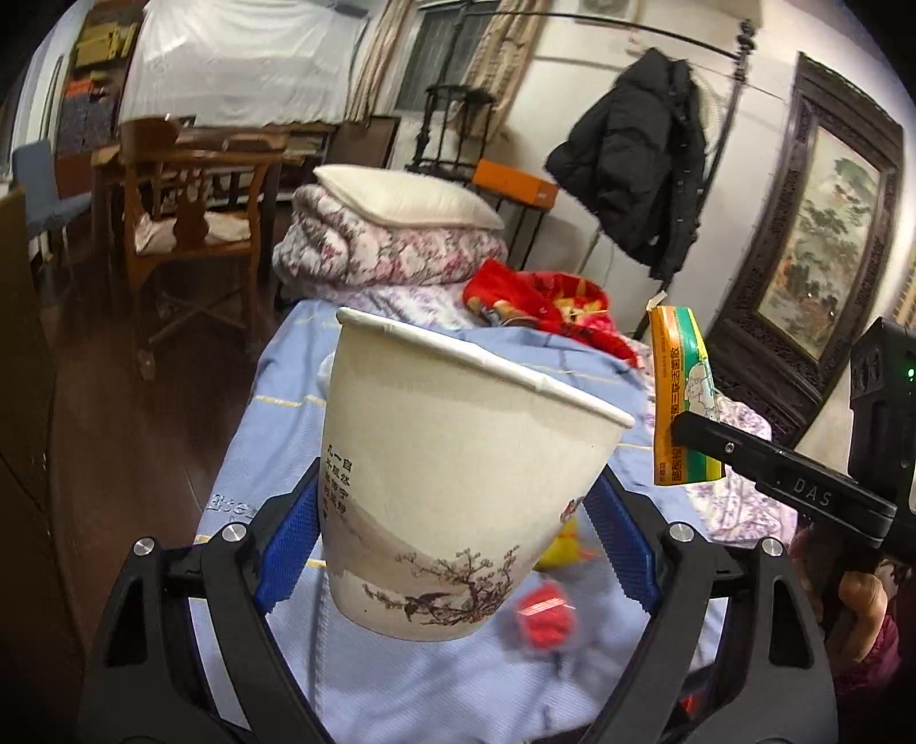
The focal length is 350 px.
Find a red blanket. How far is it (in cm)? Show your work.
Position in the image: (571, 305)
Endpoints: (469, 281), (613, 324)
Span in the image = √((613 - 469)² + (324 - 281)²) = 150 px
True span ≈ 49.3 cm
Distance from the camera = focal length · true span / span in the image = 350 · 49.3 / 150 = 115.0 cm
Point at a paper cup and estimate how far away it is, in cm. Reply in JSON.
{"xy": [459, 458], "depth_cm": 7.0}
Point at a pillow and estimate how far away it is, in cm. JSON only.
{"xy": [386, 197], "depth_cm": 96.9}
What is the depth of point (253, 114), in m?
1.880
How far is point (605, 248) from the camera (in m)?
1.398
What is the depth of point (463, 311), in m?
1.073
